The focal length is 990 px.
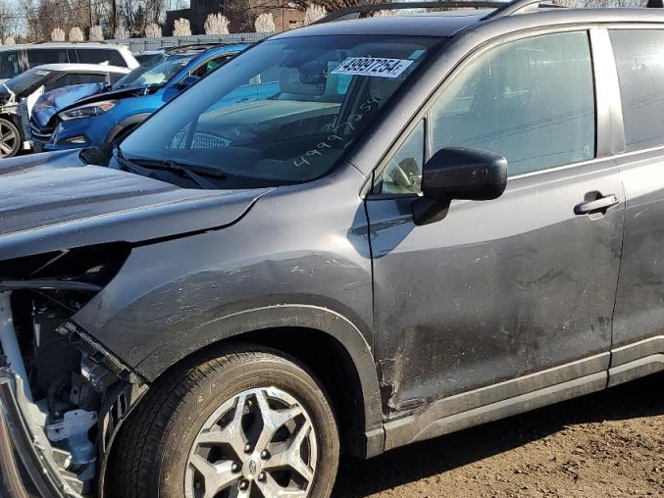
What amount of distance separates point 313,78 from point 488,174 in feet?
3.61

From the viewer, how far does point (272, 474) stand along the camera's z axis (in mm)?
3359

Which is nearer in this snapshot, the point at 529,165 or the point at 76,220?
the point at 76,220

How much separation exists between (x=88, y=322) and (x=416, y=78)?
61.7 inches

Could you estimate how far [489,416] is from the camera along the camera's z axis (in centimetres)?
393

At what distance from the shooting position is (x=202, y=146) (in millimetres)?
4128

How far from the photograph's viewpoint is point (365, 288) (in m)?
3.47

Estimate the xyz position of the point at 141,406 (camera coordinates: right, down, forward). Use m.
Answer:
(-0.60, 0.50, 3.09)

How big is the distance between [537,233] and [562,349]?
531 millimetres

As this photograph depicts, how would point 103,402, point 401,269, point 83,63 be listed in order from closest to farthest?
point 103,402, point 401,269, point 83,63

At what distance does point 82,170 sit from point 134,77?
38.9 ft

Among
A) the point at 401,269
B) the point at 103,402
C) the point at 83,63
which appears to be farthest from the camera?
the point at 83,63

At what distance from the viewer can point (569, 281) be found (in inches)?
159

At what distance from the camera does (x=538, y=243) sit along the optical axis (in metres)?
3.91

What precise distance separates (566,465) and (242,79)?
226 cm

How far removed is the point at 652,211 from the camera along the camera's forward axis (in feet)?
14.1

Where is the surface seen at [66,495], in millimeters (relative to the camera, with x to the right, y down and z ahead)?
(-765, 710, 2813)

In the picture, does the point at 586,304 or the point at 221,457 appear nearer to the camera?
the point at 221,457

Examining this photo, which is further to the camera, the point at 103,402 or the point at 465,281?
the point at 465,281

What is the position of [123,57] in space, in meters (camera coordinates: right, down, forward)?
(-4.32, -3.96, 20.60)

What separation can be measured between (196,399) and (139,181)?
1.04 meters

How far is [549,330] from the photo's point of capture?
402 cm

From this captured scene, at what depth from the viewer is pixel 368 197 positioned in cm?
354
